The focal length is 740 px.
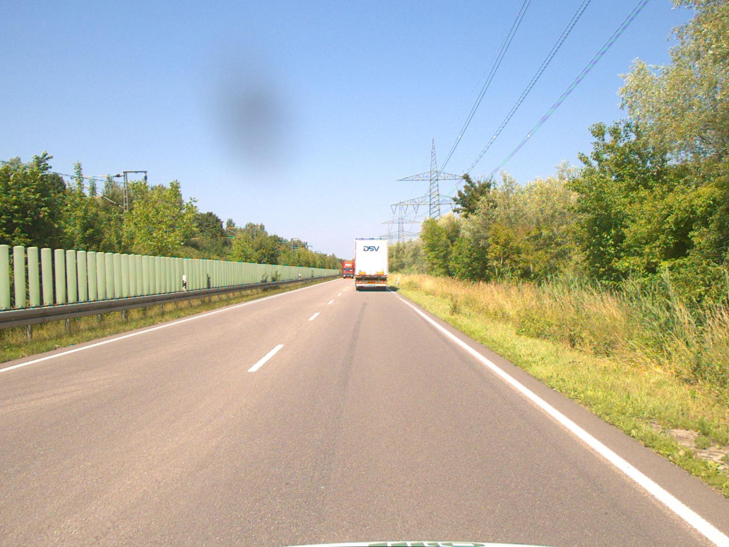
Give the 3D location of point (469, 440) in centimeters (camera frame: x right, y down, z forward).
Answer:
(94, 143, 662)

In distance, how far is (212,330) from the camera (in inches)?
761

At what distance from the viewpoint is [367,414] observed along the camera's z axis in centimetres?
787

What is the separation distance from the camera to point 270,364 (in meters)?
12.2

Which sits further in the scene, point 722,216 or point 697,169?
point 697,169

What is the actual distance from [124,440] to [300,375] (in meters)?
4.16

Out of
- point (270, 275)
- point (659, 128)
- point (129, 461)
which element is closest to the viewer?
point (129, 461)

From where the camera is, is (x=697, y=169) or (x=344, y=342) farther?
(x=697, y=169)

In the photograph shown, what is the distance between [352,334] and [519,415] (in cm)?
1017

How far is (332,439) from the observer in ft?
22.1

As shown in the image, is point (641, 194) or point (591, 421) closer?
point (591, 421)

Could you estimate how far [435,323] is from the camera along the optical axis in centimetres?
2162

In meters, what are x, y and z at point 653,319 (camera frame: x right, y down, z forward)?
(4.89, 0.74, 12.32)

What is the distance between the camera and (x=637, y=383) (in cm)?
979

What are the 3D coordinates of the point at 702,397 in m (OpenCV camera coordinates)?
(4.17, 1.46, 8.97)

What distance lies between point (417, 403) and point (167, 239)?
29.6 meters

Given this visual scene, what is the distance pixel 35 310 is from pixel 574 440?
1198 centimetres

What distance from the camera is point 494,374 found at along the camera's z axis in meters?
10.9

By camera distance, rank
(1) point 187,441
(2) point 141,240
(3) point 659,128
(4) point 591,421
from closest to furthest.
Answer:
(1) point 187,441
(4) point 591,421
(3) point 659,128
(2) point 141,240

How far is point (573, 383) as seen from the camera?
9.55 m

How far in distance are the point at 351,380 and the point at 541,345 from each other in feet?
19.2

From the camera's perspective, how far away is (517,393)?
9.32m

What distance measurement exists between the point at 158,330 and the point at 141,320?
330cm
